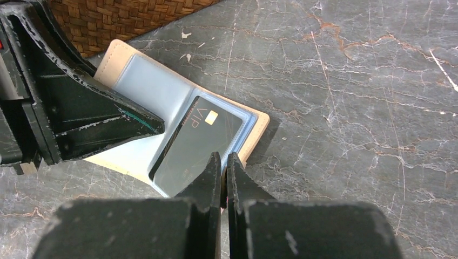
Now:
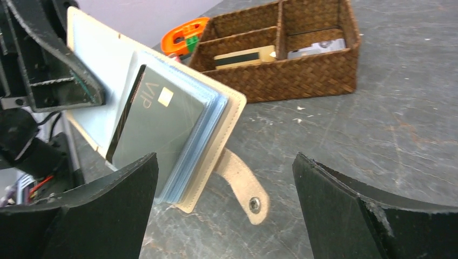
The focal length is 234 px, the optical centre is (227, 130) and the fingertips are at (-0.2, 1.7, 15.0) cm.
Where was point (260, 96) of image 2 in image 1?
[120, 32]
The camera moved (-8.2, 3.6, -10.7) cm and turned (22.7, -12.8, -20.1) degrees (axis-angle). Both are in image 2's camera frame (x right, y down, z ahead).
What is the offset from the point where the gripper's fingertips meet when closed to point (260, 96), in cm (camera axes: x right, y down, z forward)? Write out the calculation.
Same point in image 1: (120, 32)
Lens distortion: small
With the camera's turn undone = (120, 32) rotated by (-22.7, 12.8, 20.1) degrees = (203, 114)
Shift in x = 203 - 260 = -57 px
Pixels from centre = 203 - 227 = -24 px
Depth = (focal length · move right - pixels from centre · move ahead) / shift = (234 · (-8.2) - (-24) · (-10.7)) / (-57) = (-1918.8 - 256.8) / (-57) = -2175.6 / (-57) = 38.2 cm
Right of the camera = (x - centre x) · depth / focal length = (260 - 227) · 38.2 / 234 = 5.4 cm
Down from the camera = (y - centre y) · depth / focal length = (96 - 130) · 38.2 / 234 = -5.6 cm
From the fingertips = (right, down, depth) - fingertips = (5.4, -5.6, 38.2) - (-0.2, 1.7, 15.0) = (5.6, -7.3, 23.2) cm
Would closing now pinch that exact spot? no
